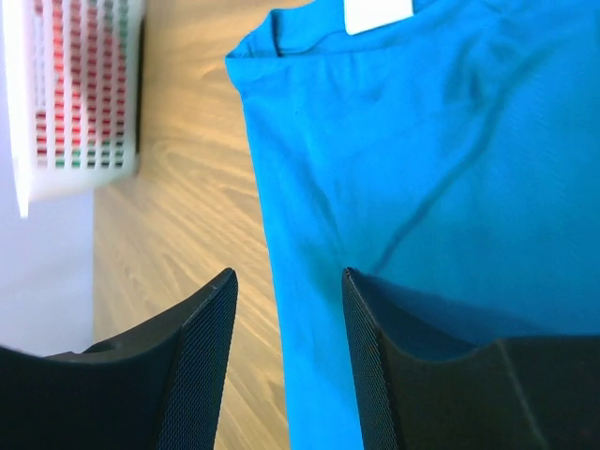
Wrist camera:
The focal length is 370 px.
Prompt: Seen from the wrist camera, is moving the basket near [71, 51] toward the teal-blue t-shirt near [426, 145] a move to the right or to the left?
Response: right

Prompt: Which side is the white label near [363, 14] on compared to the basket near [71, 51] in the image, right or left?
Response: right

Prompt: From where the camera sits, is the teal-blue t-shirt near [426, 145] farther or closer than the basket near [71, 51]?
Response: closer

